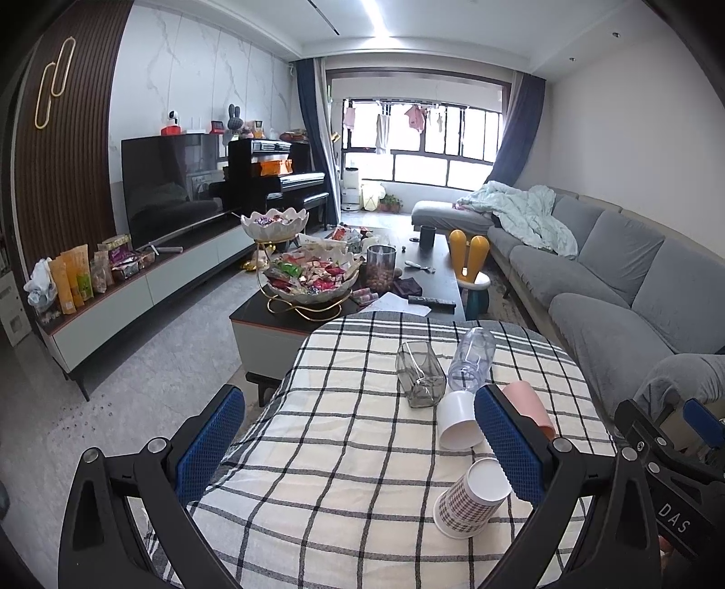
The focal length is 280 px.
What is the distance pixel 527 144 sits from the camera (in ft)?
8.08

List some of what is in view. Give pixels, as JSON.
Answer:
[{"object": "window", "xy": [421, 159]}]

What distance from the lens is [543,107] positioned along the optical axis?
2.16 metres

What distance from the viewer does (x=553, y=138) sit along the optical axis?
7.407ft

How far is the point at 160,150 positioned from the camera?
1.26 metres

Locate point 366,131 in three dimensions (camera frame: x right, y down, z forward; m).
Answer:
(0.113, -2.862, 3.868)

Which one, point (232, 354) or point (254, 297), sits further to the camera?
point (232, 354)

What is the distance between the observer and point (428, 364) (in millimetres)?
404

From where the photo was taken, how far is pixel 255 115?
2.28 meters

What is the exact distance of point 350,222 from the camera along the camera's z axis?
3.63 m

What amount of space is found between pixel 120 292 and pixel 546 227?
2.78 m

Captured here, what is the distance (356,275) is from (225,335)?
0.94 meters

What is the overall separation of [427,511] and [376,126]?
4691 millimetres

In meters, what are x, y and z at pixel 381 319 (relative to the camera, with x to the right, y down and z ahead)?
(0.049, 0.027, 0.623)

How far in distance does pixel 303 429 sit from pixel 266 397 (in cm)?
65.3

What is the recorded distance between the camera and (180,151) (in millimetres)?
1448

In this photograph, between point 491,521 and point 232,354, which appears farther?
point 232,354

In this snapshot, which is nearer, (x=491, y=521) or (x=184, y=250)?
(x=491, y=521)
